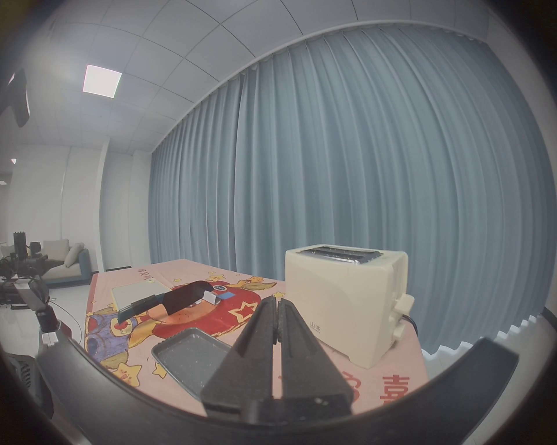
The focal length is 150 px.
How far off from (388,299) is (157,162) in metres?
3.85

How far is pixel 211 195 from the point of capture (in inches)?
58.19

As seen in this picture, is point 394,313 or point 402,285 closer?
point 394,313

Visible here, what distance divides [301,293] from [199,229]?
1654mm

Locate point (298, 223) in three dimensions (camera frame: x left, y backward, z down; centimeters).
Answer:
(-13.0, -99.3, 0.5)

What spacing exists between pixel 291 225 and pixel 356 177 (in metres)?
0.51

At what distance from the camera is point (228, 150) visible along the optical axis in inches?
54.13

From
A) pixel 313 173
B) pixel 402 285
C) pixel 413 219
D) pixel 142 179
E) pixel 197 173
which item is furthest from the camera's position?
pixel 142 179

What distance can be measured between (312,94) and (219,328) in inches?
56.62

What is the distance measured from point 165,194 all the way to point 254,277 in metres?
2.53

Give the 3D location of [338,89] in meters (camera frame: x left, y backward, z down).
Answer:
(-0.422, -0.808, -0.944)

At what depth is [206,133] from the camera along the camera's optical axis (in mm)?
1608

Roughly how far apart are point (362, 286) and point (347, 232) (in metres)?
0.75

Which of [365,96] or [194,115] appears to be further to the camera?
[194,115]

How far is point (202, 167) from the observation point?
1592 millimetres

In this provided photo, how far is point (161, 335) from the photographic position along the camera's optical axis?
21.0 centimetres

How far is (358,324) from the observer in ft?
0.54

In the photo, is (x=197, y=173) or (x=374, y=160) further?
(x=197, y=173)

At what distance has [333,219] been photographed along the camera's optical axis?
858 millimetres

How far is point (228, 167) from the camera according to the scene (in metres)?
1.35

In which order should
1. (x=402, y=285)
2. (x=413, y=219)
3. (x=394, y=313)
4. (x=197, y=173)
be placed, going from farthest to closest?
(x=197, y=173), (x=413, y=219), (x=402, y=285), (x=394, y=313)

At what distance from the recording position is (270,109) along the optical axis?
1102 mm

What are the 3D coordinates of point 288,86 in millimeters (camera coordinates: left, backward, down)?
(-82, -1019, -1174)
